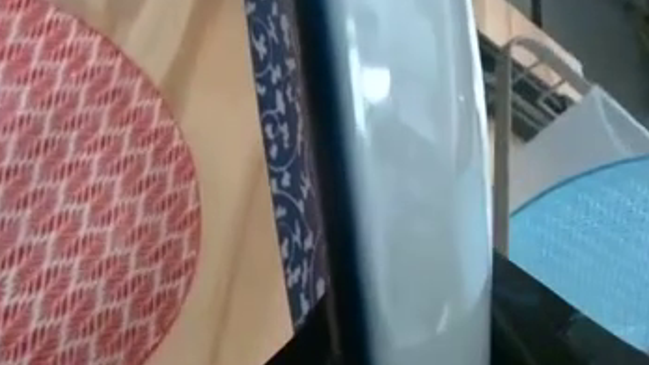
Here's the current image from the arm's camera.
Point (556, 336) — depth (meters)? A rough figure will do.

0.07

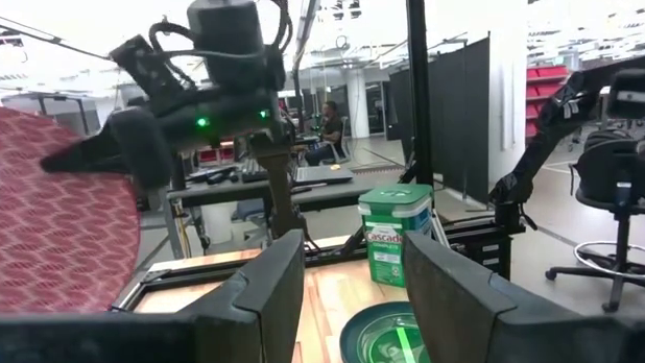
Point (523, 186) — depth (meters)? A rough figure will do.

0.87

